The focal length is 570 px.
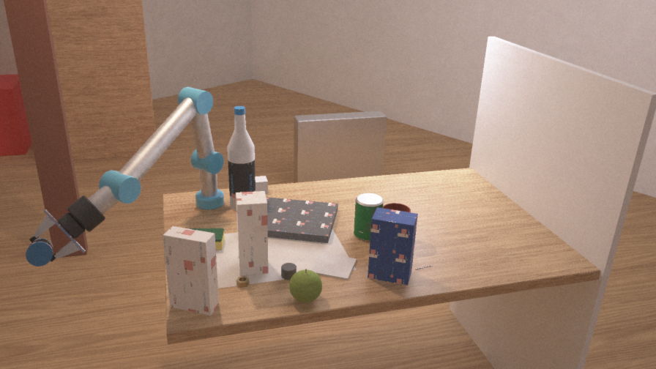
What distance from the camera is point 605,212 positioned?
54.76 inches

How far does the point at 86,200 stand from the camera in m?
1.260

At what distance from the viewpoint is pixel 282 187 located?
5.959ft

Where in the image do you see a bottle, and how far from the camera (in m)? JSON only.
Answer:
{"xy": [240, 159], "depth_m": 1.588}

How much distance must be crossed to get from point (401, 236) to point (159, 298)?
1337 millimetres

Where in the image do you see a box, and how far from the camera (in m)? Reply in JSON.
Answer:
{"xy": [252, 232], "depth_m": 1.312}

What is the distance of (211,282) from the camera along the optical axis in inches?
46.95

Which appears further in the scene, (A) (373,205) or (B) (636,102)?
(A) (373,205)

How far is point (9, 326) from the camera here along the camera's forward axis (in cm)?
209.3

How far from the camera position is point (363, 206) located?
4.852ft

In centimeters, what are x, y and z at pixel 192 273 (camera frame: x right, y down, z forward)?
(-28.0, 18.4, 118.0)

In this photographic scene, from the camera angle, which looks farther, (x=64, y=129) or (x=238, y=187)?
(x=64, y=129)

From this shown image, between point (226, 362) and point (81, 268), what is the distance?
2.964 feet

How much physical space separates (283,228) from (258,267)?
0.194 m

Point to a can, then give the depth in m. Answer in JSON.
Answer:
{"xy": [365, 214], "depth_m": 1.485}

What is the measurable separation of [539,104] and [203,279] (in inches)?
41.15

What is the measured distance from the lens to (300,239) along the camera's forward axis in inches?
59.49

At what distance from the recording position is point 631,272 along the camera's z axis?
8.377ft

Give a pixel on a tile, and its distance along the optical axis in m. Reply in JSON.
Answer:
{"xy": [334, 266], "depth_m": 1.395}

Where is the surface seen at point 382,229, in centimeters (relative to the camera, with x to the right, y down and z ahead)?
(12.4, 10.3, 129.7)

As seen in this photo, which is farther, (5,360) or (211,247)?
(5,360)
